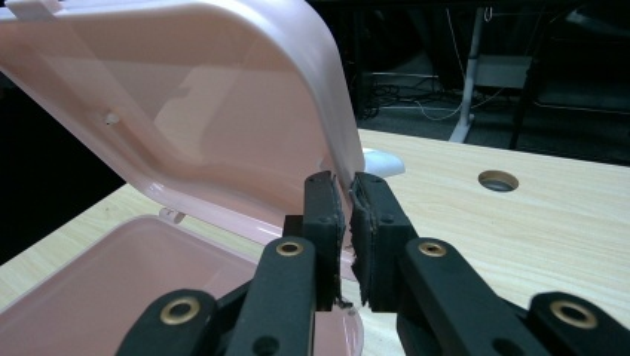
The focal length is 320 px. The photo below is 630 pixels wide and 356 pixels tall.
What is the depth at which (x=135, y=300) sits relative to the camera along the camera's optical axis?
28.3 centimetres

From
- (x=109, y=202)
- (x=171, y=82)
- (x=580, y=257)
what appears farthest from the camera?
(x=109, y=202)

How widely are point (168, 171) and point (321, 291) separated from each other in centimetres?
20.0

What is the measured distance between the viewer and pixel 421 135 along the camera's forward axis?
1.732 m

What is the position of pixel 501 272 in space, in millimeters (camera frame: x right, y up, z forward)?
(189, -96, 325)

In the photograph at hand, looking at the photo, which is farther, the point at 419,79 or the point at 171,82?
the point at 419,79

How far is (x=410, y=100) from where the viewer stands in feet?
6.799

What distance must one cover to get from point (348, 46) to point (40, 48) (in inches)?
72.75

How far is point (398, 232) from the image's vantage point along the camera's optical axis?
2.90 inches

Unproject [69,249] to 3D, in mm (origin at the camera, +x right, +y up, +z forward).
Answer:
(-333, -99, 435)

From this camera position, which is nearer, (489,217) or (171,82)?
(171,82)

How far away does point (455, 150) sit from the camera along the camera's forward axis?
50.7 centimetres

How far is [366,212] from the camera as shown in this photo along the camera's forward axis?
0.081 m

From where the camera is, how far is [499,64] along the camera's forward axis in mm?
1447

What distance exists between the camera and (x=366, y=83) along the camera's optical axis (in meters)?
2.177

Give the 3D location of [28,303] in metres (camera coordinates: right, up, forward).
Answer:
(-0.192, -0.085, 0.216)

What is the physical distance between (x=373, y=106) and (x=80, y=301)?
1.974 metres

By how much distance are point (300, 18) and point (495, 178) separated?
46.0 cm

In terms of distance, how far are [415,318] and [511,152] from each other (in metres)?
0.508

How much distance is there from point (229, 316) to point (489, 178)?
479 millimetres

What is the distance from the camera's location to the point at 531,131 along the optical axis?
1.631m

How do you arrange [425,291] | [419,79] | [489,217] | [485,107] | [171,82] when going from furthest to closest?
[419,79] → [485,107] → [489,217] → [171,82] → [425,291]
